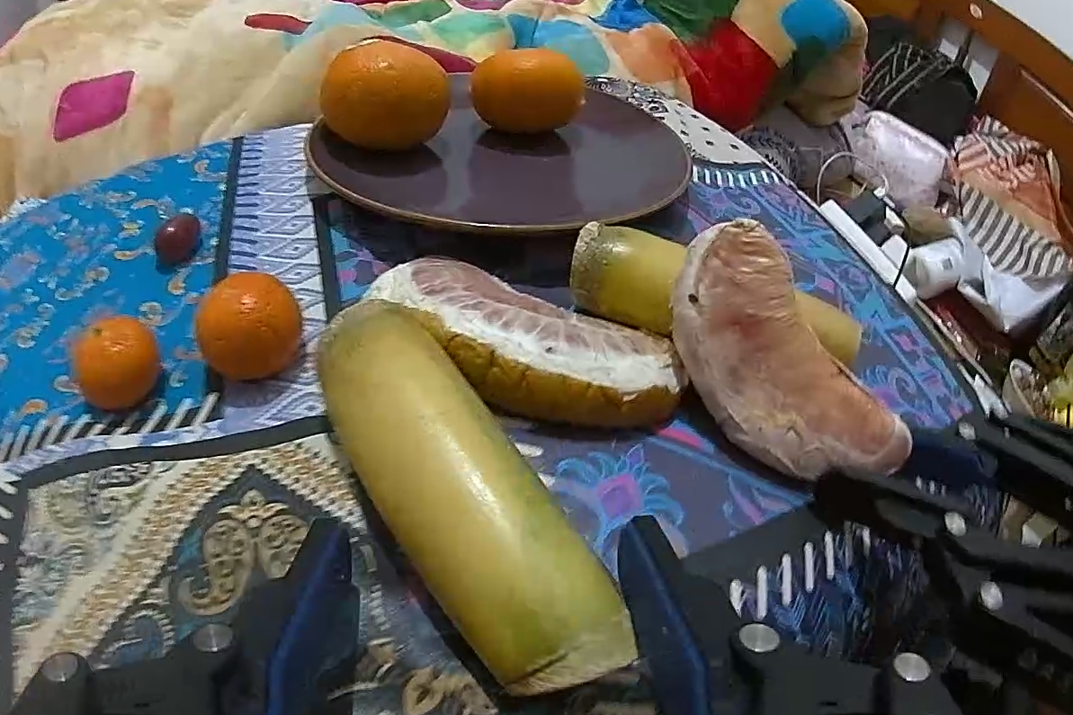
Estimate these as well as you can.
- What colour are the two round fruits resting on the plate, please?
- Orange
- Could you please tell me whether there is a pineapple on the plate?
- No
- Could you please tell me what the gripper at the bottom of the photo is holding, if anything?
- Nothing appears to be held
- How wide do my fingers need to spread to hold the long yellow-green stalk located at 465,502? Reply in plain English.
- 3.6 cm, roughly.
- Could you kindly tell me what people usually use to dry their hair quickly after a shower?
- A hair dryer
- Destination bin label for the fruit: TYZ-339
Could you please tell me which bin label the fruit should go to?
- The fruit should go to the bin labelled TYZ-339.
